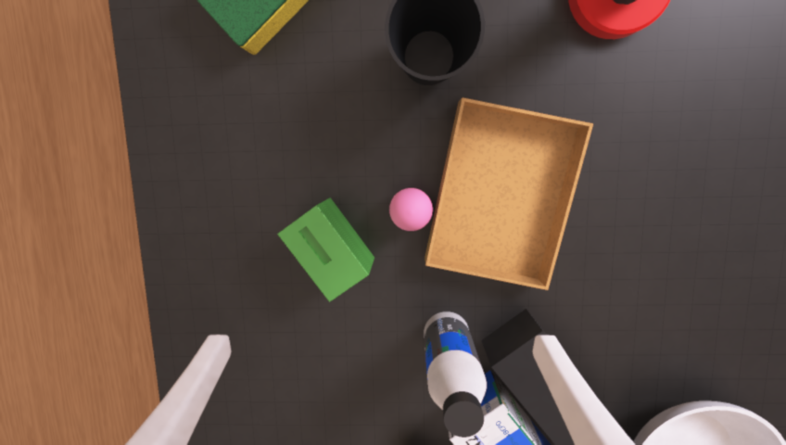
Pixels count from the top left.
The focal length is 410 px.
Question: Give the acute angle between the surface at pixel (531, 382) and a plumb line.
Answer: ~90°

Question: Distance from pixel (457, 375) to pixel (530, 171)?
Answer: ~21.6cm

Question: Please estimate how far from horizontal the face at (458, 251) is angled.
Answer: ~0°

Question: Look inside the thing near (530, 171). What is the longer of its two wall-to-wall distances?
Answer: ~16.0cm

